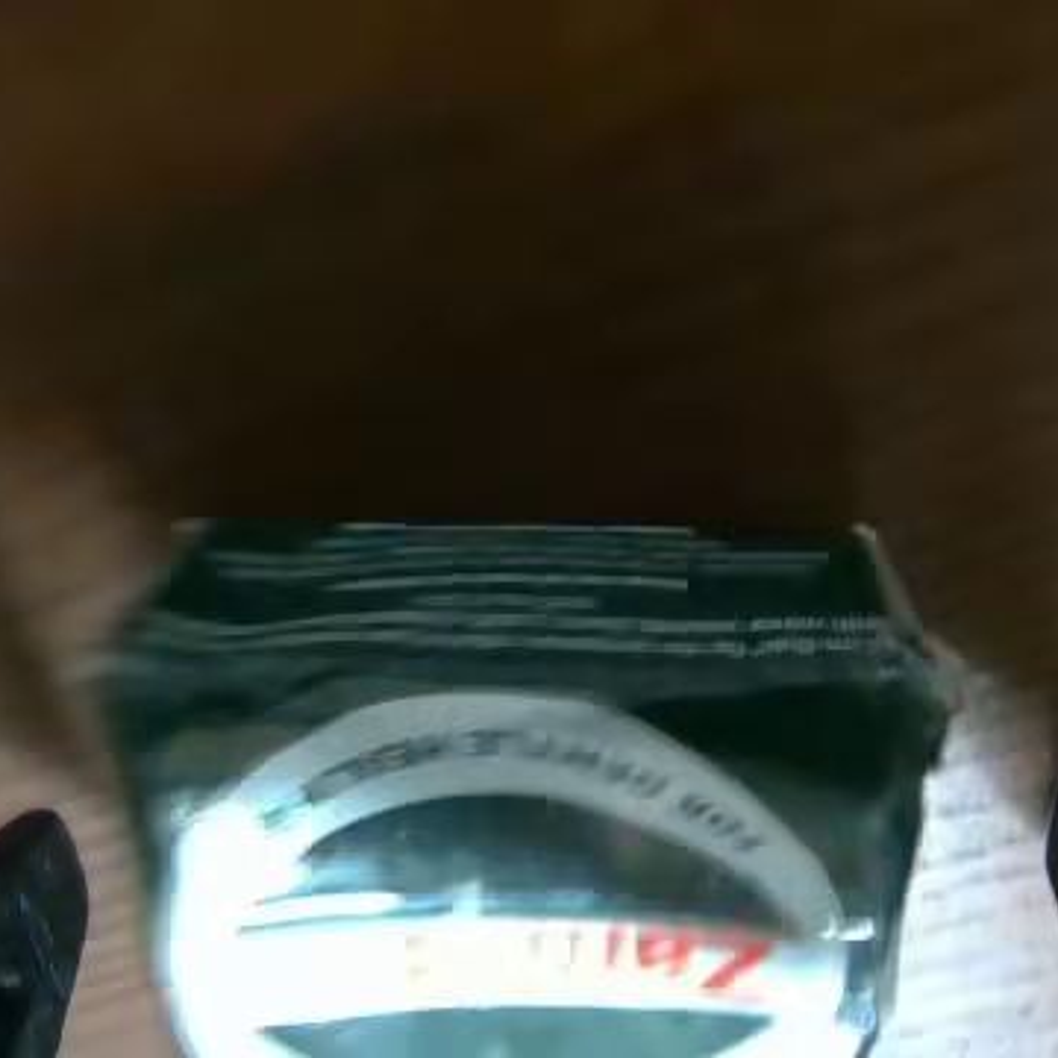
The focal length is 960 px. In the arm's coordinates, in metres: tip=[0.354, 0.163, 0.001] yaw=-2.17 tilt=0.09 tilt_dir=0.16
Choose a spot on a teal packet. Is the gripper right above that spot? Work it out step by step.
Teal packet: pixel (524, 753)
Spot straight below the gripper: (536, 875)
Gap right in the picture: about 0.001 m
Gap up in the picture: about 0.026 m
Picture right, in the arm's axes = (cos(yaw), sin(yaw)) = (cos(-2.17), sin(-2.17)) = (-0.564, -0.826)
Picture up, in the arm's axes = (-sin(yaw), cos(yaw)) = (0.826, -0.564)
Move = gap right * picture right + gap up * picture up = 0.001 * (-0.564, -0.826) + 0.026 * (0.826, -0.564) = (0.021, -0.015) m
New position = tip + move = (0.354, 0.163) + (0.021, -0.015) = (0.375, 0.148) m
Length of the move = sqrt(0.021^2 + (-0.015)^2) = 0.026 m
Lined up (within 0.02 m)? 0.026 >= 0.02, so no
